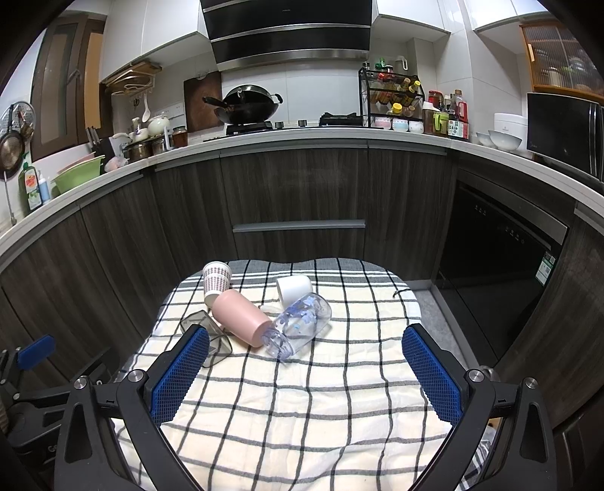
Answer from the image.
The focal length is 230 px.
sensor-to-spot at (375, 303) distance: 0.478 meters
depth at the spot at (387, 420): 0.259 meters
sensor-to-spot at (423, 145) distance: 0.782 meters
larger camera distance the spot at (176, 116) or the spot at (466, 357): the spot at (176, 116)
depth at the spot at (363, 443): 0.229 meters
